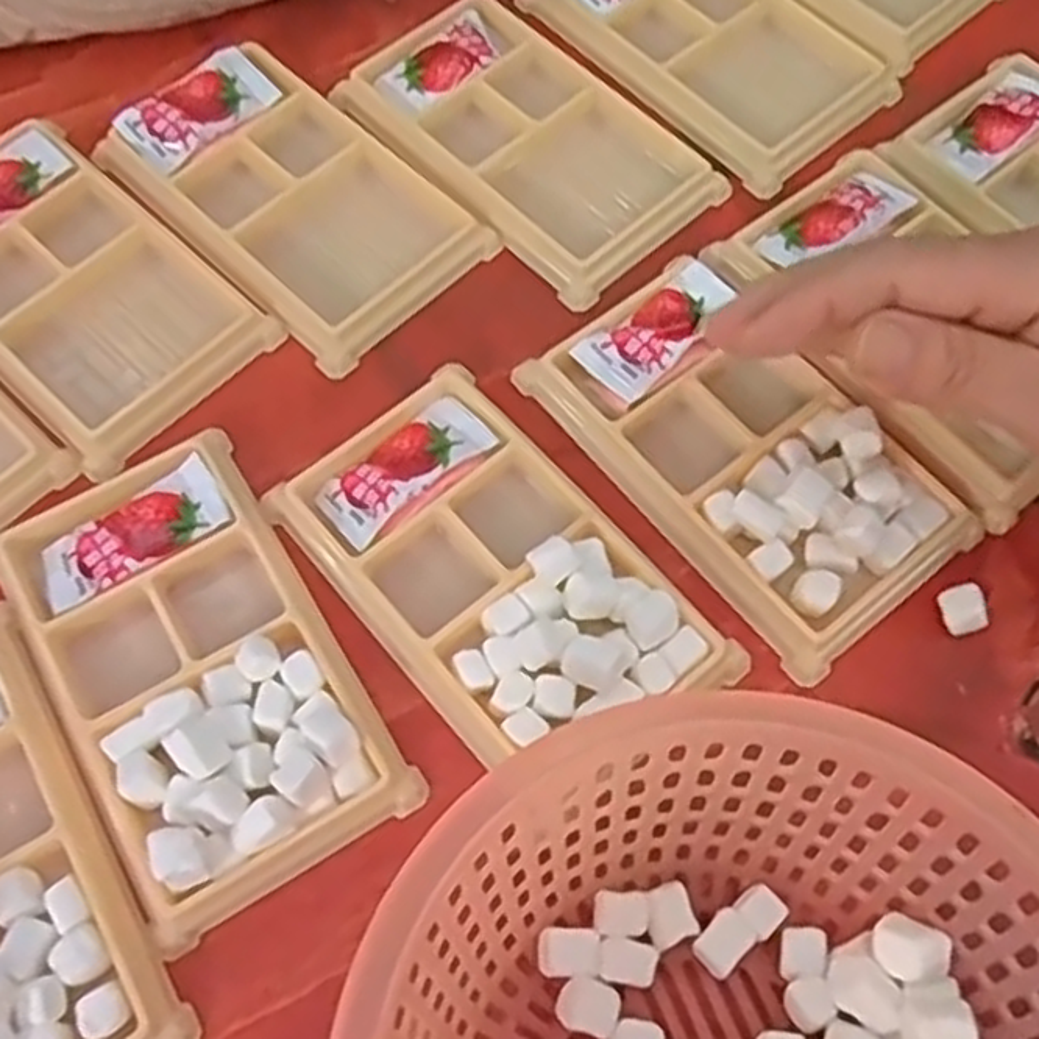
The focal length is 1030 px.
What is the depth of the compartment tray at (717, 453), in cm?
32.6
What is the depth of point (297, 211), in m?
0.365
